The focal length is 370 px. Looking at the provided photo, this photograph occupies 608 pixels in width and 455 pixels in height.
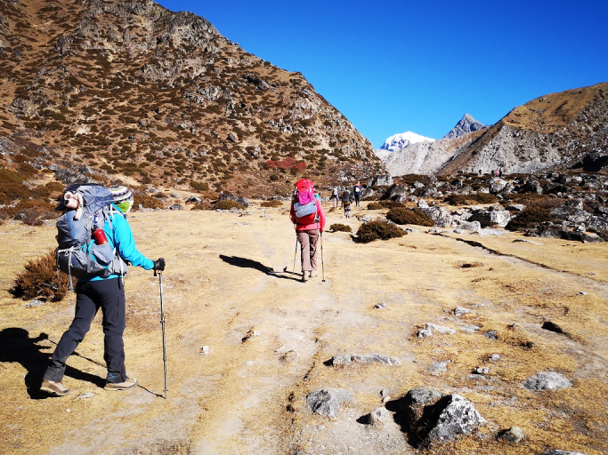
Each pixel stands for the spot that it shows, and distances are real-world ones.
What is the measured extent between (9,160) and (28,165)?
173 centimetres

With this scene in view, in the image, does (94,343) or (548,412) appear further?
(94,343)

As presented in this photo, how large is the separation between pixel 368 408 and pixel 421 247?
10.9 m

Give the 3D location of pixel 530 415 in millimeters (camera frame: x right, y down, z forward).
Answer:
(2239, 1854, 3591)

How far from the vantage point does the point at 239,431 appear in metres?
3.78

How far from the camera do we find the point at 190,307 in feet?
25.8

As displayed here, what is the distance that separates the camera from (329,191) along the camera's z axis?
43.2 meters

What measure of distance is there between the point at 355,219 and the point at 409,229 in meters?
4.46

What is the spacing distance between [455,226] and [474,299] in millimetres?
13205

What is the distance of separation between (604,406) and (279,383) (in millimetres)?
3523

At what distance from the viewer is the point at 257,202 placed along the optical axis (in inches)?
1397

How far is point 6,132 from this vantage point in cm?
3959

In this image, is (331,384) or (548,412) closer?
(548,412)

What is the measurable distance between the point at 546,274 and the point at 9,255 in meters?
14.1

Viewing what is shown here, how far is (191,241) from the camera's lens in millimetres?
13648

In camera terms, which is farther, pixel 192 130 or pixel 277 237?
pixel 192 130

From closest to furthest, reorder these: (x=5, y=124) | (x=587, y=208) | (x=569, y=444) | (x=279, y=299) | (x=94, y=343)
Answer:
(x=569, y=444), (x=94, y=343), (x=279, y=299), (x=587, y=208), (x=5, y=124)

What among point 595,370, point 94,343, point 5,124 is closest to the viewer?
point 595,370

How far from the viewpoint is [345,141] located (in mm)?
62578

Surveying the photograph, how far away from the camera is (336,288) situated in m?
8.97

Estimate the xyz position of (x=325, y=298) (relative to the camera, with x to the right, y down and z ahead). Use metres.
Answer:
(0.48, 1.57, 8.23)

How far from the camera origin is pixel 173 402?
442cm

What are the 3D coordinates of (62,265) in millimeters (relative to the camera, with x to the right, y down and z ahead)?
(-2588, 404, 4097)
